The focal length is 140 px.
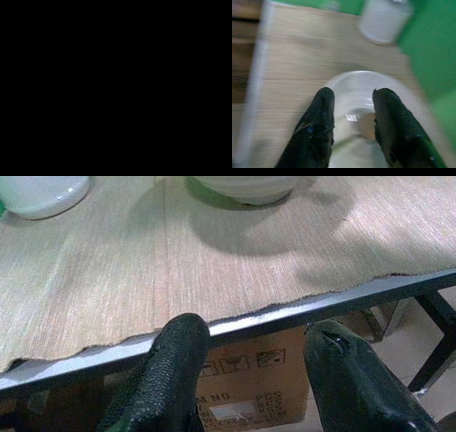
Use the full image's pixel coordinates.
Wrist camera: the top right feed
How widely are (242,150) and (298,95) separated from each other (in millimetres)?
102

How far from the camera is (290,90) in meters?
0.241

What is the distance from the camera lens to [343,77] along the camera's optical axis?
0.213m

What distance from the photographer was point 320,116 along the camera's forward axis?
6.8cm

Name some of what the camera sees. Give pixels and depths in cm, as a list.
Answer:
- bowl (347, 84): 22.0 cm

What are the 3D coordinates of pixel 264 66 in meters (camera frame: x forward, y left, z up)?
(0.255, 0.143, 0.030)

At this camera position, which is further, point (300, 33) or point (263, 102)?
point (300, 33)

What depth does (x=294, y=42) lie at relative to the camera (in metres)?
0.298

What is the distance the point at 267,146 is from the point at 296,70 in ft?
0.434

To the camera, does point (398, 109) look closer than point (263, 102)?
Yes

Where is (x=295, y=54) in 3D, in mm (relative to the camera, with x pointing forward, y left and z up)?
(282, 97, 57)

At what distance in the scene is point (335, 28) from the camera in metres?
0.355

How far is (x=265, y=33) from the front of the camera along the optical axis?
0.959ft

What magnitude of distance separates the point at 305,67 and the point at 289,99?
70mm

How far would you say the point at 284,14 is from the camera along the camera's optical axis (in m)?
0.336

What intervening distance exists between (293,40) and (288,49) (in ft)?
0.084

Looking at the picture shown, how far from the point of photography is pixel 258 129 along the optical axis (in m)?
0.201

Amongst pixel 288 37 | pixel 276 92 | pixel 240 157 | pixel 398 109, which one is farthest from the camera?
pixel 288 37
